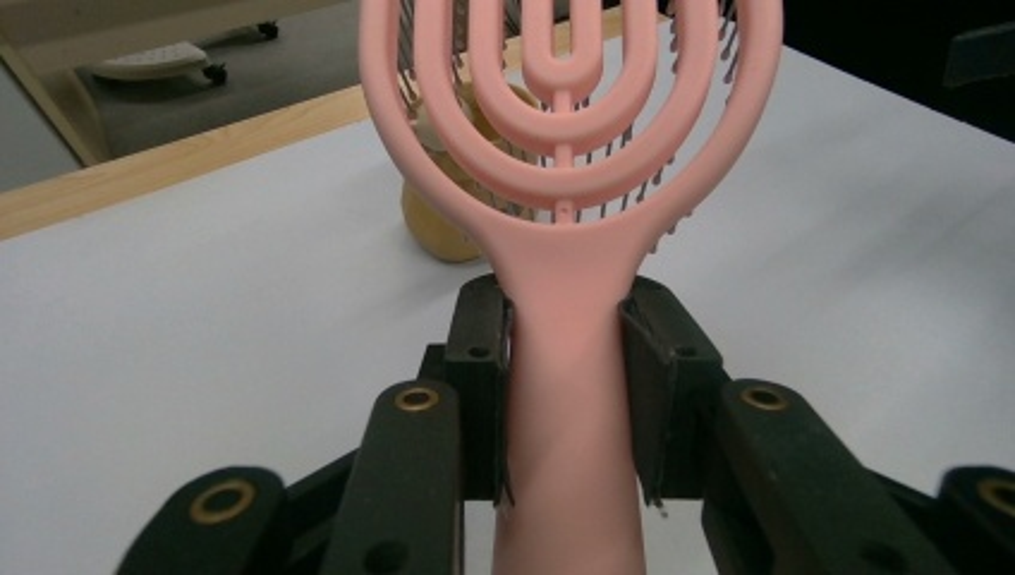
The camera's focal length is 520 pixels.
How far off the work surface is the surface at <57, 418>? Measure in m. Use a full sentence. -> The surface at <57, 418> is 0.000 m above the work surface.
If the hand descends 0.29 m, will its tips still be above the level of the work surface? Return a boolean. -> false
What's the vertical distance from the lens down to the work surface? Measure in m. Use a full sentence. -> The lens's height over the work surface is 0.227 m.
